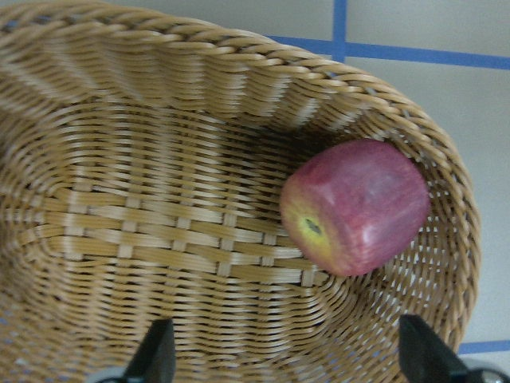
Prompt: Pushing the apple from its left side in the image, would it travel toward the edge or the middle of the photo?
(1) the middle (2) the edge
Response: 2

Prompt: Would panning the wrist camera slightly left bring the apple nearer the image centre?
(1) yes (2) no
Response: 2

